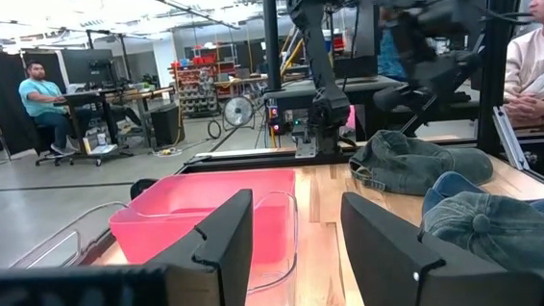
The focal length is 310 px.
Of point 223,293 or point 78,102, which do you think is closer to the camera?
point 223,293

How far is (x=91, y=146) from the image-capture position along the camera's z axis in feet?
11.862

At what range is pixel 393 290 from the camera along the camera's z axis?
0.072m

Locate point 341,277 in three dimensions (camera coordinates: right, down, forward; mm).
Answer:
(79, 142, 354)

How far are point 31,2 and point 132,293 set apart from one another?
5.560m

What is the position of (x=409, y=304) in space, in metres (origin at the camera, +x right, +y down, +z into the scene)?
(0.029, 0.032, 0.065)

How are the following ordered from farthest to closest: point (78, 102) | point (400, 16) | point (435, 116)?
point (78, 102) → point (435, 116) → point (400, 16)

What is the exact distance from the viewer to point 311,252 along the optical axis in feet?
1.321

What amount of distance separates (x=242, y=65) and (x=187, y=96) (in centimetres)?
88.2

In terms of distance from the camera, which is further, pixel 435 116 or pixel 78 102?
pixel 78 102

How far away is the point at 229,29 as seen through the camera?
14.596ft

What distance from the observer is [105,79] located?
3770 millimetres

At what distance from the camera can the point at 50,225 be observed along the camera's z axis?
7.099 ft

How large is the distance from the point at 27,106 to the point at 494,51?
13.792 feet

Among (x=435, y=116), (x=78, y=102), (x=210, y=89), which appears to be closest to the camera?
(x=435, y=116)

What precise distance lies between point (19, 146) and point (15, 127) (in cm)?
21.8

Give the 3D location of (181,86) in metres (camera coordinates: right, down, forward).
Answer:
(-1.267, -0.932, 4.335)

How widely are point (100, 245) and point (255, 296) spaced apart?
10.14 inches

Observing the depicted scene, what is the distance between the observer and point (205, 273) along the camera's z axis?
0.053 m

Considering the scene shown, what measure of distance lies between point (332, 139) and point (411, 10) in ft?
1.043

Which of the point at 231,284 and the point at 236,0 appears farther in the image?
the point at 236,0

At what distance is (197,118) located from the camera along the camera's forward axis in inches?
179.12

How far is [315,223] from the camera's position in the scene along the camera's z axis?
1.538 ft
